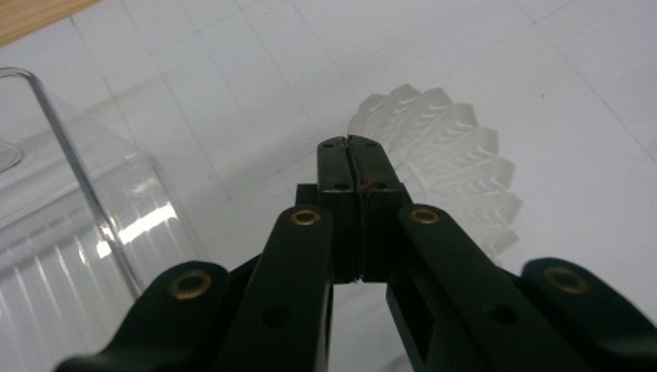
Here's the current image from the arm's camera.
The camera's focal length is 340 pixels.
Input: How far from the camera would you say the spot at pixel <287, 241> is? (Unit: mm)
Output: roughly 71 mm
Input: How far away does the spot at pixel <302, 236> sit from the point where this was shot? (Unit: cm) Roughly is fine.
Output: roughly 7 cm
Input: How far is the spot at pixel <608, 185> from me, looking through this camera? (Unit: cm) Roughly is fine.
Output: roughly 18 cm
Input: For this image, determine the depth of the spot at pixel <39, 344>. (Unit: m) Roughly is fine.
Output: roughly 0.16 m
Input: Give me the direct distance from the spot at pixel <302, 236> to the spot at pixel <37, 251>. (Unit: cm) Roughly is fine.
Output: roughly 18 cm
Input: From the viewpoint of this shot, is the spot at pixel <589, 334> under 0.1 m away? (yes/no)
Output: yes
